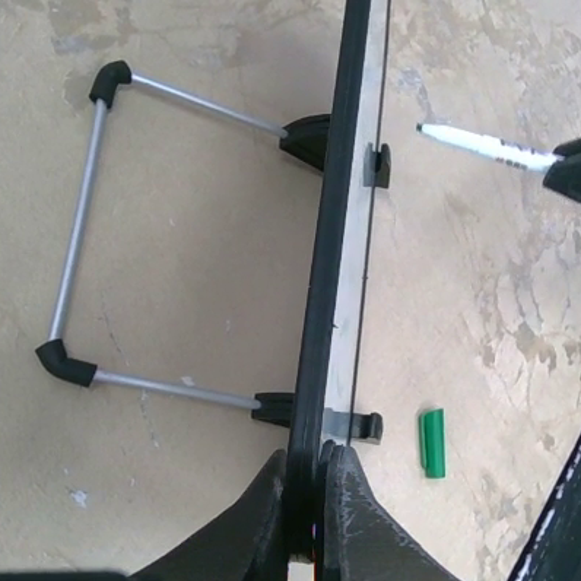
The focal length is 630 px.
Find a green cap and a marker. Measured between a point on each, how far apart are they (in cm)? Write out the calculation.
Green cap: pixel (432, 419), depth ~ 38.1 cm
Marker: pixel (497, 149), depth ~ 29.7 cm
Offset in the image plane ~ 13.8 cm
Depth offset = 38.1 - 29.7 = 8.4 cm
Total distance = sqrt(offset in the image plane**2 + depth offset**2) = sqrt(13.8**2 + 8.4**2) = 16.2 cm
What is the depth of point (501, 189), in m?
0.483
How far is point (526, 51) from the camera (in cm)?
54.7
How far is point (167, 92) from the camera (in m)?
0.326
